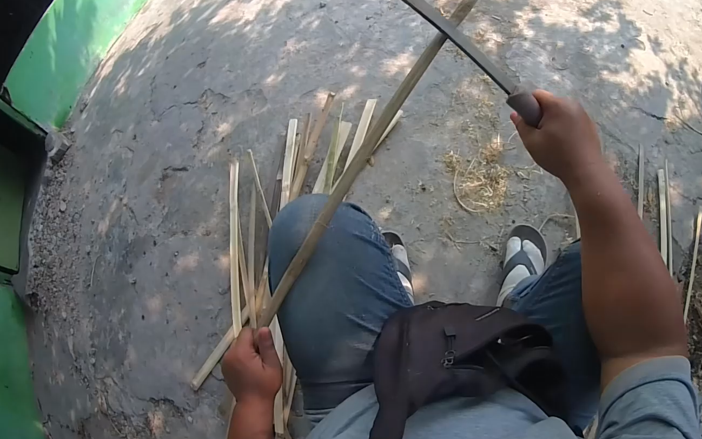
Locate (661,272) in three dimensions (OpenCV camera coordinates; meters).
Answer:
(0.304, 0.060, 0.222)

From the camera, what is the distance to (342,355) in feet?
1.300

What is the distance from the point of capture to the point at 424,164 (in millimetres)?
835

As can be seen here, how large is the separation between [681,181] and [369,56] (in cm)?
107.2

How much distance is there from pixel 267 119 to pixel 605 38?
121.8cm

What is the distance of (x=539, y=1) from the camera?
35.97 inches

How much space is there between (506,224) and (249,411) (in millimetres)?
685

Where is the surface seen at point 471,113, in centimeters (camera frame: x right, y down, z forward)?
(32.9, -29.7, 85.3)

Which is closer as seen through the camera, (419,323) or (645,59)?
(419,323)

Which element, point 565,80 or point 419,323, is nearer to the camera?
point 419,323

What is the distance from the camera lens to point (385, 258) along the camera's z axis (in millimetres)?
442

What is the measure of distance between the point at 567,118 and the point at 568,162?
0.049 metres

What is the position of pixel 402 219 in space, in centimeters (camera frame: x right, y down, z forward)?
(12.5, 0.1, 80.5)

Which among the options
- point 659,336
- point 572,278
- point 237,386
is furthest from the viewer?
point 237,386

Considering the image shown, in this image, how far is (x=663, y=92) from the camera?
26.97 inches

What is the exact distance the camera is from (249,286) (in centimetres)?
80.0

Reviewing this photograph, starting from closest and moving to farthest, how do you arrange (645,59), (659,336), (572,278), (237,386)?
(659,336), (572,278), (237,386), (645,59)

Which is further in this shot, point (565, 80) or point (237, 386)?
point (565, 80)

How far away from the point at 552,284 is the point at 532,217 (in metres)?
0.415

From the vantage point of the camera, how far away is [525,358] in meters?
0.297

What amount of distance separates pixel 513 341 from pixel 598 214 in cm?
19.2

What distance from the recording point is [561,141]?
0.984 feet

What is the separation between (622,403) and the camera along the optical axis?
194 millimetres
